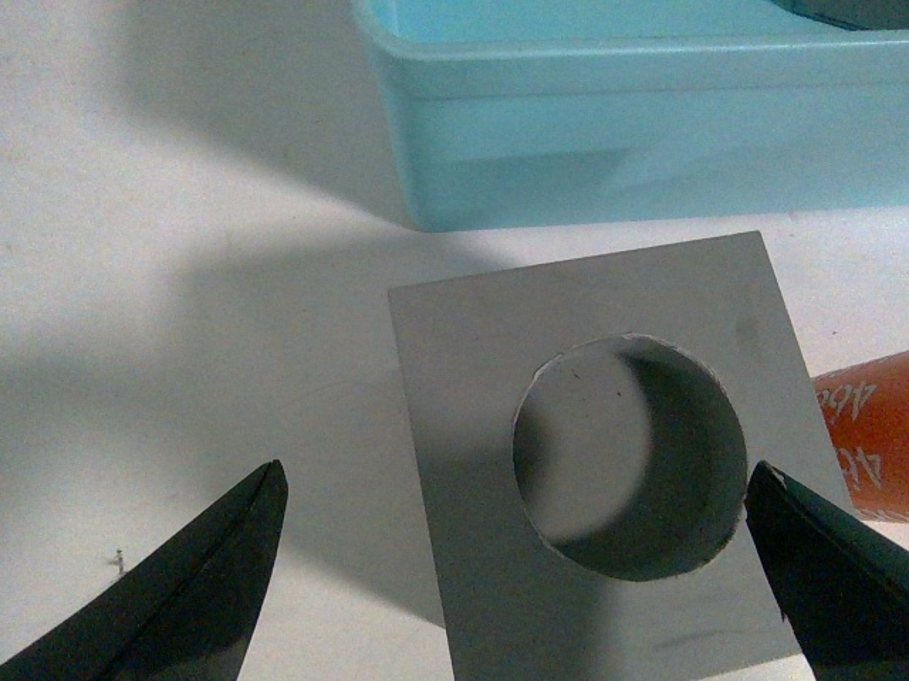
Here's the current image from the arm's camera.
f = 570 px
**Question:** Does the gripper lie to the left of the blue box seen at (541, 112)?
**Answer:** Yep

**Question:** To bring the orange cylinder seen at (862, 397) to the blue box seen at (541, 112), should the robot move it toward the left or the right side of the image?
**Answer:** Left

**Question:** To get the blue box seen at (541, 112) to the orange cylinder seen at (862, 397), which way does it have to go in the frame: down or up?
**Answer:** Down

